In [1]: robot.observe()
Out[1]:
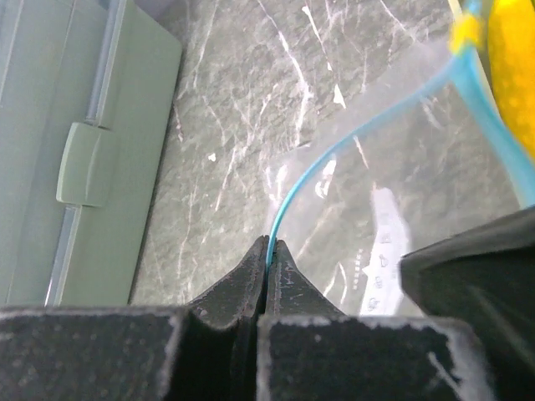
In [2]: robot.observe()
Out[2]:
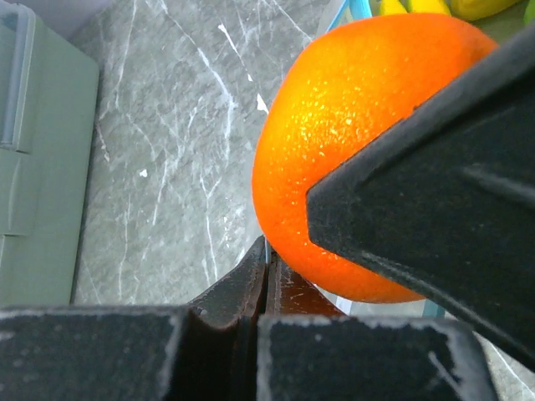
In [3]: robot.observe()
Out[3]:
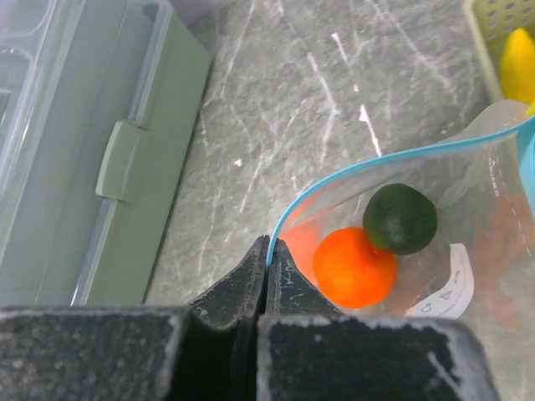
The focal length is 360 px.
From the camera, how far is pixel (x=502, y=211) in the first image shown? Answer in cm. 27.6 centimeters.
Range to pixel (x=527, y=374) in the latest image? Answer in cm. 29.7 centimeters.
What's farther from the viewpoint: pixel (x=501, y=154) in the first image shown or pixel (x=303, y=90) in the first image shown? Pixel (x=303, y=90) in the first image shown.
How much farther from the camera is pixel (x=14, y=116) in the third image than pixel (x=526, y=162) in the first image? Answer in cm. 14.1 centimeters.
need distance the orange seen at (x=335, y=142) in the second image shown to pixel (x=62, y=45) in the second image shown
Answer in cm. 49.7 centimeters.
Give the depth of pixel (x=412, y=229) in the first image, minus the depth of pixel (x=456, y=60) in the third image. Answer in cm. -6.1 centimeters.
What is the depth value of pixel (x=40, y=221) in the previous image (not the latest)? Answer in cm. 43.3 centimeters.
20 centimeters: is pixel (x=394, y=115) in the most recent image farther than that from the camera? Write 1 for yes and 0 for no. 1
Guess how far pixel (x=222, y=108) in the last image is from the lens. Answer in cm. 52.9 centimeters.
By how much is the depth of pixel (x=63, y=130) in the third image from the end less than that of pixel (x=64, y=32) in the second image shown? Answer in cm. 14.9 centimeters.
